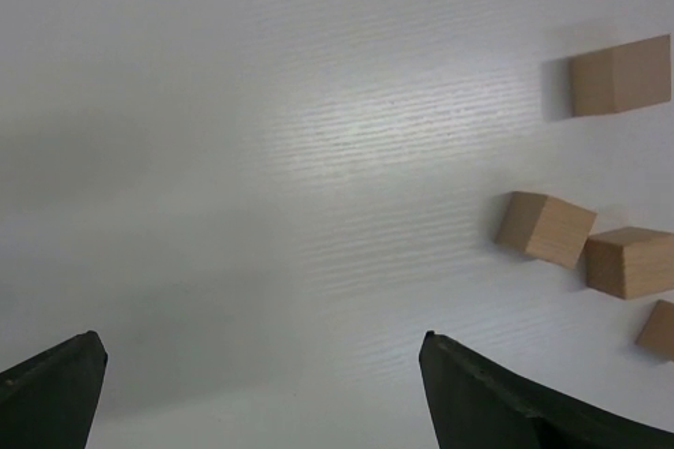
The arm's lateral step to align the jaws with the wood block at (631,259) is 181 mm right.
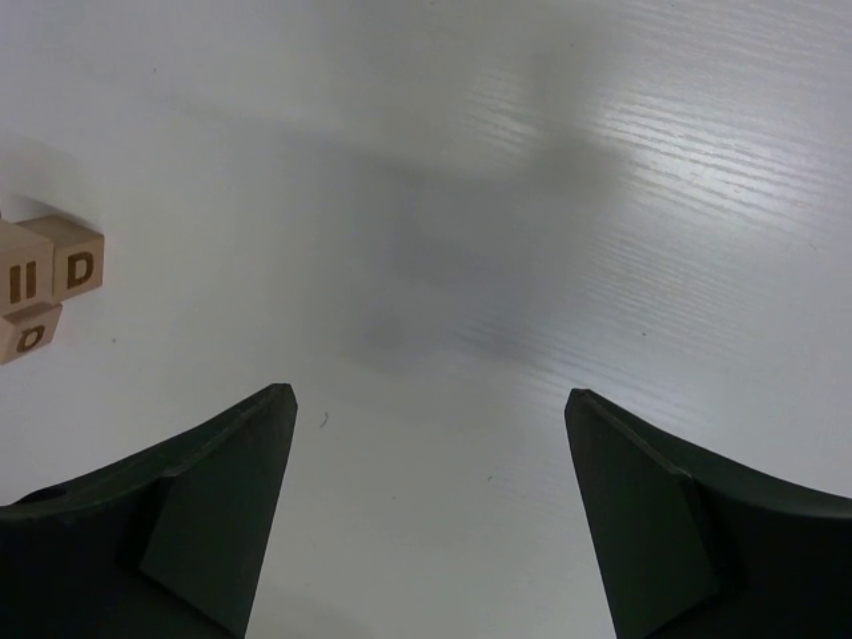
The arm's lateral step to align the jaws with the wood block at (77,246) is 168 mm left.
